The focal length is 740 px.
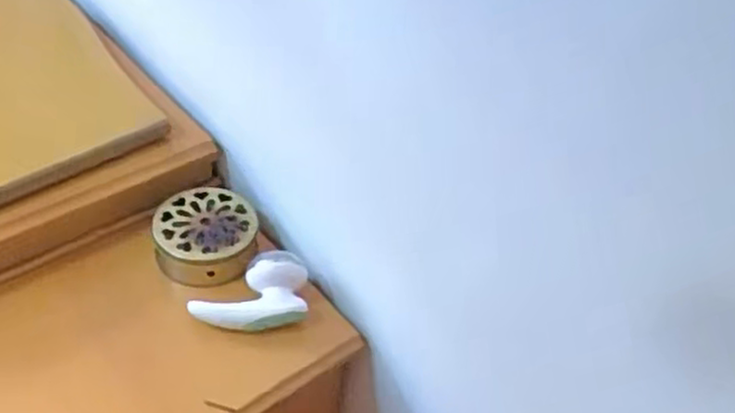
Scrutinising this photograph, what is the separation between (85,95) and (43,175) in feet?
1.171

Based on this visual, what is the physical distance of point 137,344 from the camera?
974 millimetres

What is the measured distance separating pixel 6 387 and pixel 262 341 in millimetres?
308

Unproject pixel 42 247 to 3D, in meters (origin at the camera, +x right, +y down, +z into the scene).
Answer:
(-0.438, 0.055, 0.996)

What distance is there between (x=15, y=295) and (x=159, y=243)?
7.85 inches

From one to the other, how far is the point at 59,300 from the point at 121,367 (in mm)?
145

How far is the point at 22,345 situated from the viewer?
938mm

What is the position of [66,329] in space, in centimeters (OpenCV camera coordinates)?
(-39.7, 16.2, 97.5)

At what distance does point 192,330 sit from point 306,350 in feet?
0.521

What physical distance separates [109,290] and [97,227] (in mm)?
90

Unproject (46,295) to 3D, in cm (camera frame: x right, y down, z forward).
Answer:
(-43.2, 12.0, 99.7)

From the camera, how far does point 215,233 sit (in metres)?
1.020

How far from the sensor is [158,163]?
105.8cm

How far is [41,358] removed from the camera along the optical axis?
3.054ft

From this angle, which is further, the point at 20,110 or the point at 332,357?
the point at 20,110

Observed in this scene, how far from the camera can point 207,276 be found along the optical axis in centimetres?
100.1

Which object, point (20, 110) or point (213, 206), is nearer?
point (213, 206)

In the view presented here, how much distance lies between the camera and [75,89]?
1274mm

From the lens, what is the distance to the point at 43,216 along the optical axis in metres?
0.979

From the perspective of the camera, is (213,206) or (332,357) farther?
(213,206)

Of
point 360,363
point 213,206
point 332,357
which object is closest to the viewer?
point 332,357

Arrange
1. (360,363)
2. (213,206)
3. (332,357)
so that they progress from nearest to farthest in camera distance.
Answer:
(332,357)
(213,206)
(360,363)

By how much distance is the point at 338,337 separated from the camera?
0.972m
